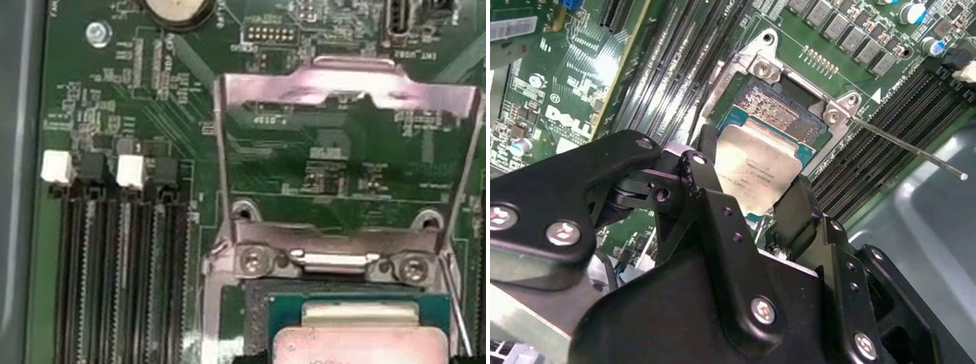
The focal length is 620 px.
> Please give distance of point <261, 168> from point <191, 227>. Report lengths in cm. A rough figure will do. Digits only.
3
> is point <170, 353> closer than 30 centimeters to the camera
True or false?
True.
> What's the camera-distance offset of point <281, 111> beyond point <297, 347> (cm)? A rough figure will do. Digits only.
4
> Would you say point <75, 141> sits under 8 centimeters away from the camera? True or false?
False.
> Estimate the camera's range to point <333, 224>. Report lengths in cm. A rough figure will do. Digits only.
19
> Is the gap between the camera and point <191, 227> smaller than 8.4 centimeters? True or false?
False.
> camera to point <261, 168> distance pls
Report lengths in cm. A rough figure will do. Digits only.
19
